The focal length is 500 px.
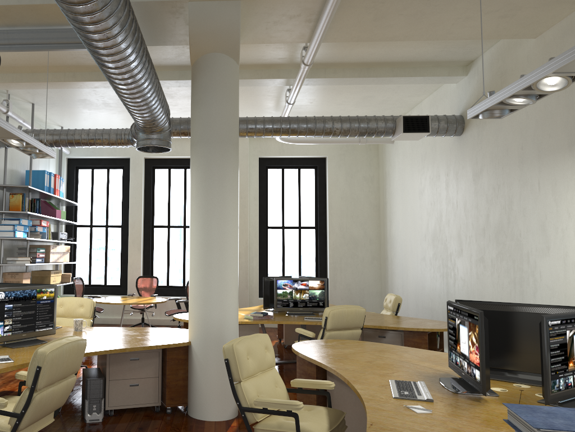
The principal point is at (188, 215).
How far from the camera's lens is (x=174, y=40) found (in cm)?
587

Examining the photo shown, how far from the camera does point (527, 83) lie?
366cm

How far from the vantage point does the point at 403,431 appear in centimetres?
252

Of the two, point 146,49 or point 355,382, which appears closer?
point 355,382

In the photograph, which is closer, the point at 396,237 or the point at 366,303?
the point at 396,237

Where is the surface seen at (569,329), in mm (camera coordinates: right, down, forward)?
(2303, 687, 3010)

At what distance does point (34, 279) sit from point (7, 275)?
136 cm

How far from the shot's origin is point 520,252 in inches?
236

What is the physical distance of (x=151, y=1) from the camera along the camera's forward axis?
4989 millimetres

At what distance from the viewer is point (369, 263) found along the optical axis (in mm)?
11345

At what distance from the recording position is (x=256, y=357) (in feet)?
11.9

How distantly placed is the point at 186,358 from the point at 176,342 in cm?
27

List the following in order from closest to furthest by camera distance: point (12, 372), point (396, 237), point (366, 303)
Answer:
point (12, 372) → point (396, 237) → point (366, 303)

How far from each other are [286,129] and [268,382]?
4.77 meters

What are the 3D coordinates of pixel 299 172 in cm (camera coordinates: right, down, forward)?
(266, -104, 1194)

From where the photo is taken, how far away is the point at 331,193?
11538 mm

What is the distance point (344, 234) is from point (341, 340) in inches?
258

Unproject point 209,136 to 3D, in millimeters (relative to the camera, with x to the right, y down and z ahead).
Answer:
(223, -815, 5111)

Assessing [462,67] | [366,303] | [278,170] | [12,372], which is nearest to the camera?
[12,372]

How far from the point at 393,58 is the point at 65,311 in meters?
5.81

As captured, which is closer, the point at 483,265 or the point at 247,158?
the point at 483,265

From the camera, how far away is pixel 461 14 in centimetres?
518

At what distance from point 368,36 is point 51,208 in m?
7.12
